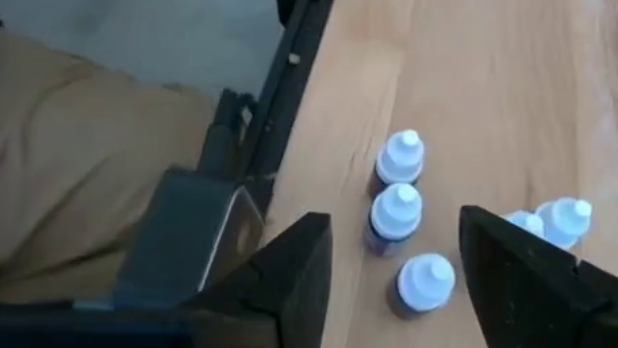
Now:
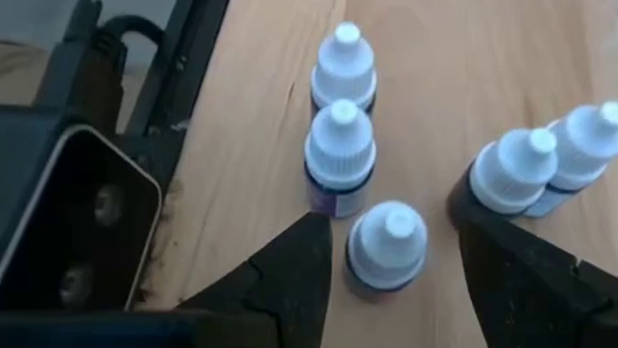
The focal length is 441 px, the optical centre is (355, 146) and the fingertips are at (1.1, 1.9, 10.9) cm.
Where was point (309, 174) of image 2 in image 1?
[371, 225]
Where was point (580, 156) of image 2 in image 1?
[560, 233]
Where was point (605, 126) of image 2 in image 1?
[577, 216]
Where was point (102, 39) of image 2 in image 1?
[232, 119]
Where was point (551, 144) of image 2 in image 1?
[539, 225]
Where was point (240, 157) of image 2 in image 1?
[313, 204]
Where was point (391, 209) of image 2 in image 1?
[434, 261]
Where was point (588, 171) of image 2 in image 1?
[566, 242]
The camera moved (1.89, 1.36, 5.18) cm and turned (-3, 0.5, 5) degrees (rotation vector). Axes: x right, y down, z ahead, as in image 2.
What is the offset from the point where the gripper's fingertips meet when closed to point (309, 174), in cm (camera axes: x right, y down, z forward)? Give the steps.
Same point in image 1: (371, 225)
Lens distortion: small
Without the rotation = (371, 225) rotated by (3, -0.5, -5) degrees = (373, 200)
Disparity in x = 373 − 309 = 64 px
Pixels from centre = 373 − 355 = 18 px
Depth = (focal length × move right − pixels from centre × move ahead) ÷ disparity = (441 × 1.89 − 18 × 5.18) ÷ 64 = (833.49 − 93.24) ÷ 64 = 740.25 ÷ 64 = 11.6 cm
Right of the camera = (x − centre x) × depth ÷ focal length = (309 − 355) × 11.6 ÷ 441 = -1.2 cm
Down from the camera = (y − centre y) × depth ÷ focal length = (174 − 146) × 11.6 ÷ 441 = 0.7 cm
From the fingertips = (right, down, depth) − fingertips = (-1.2, 0.7, 11.6) − (1.1, 1.9, 10.9) = (-2.3, -1.2, 0.7) cm
Would the fingertips close on that exact spot? maybe
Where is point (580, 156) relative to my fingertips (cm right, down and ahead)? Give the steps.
Same point in image 1: (560, 233)
Lens distortion: small
Without the rotation = (560, 233) rotated by (3, -0.5, -5) degrees = (559, 191)
Disparity in y = 191 − 156 = 35 px
Pixels from centre = 191 − 146 = 45 px
Depth = (focal length × move down − pixels from centre × move ahead) ÷ disparity = (441 × 1.36 − 45 × 5.18) ÷ 35 = (599.76 − 233.1) ÷ 35 = 366.66 ÷ 35 = 10.5 cm
Right of the camera = (x − centre x) × depth ÷ focal length = (580 − 355) × 10.5 ÷ 441 = 5.4 cm
Down from the camera = (y − centre y) × depth ÷ focal length = (156 − 146) × 10.5 ÷ 441 = 0.2 cm
From the fingertips = (right, down, depth) − fingertips = (5.4, 0.2, 10.5) − (1.1, 1.9, 10.9) = (4.3, -1.7, -0.4) cm
Would the fingertips close on that exact spot? maybe
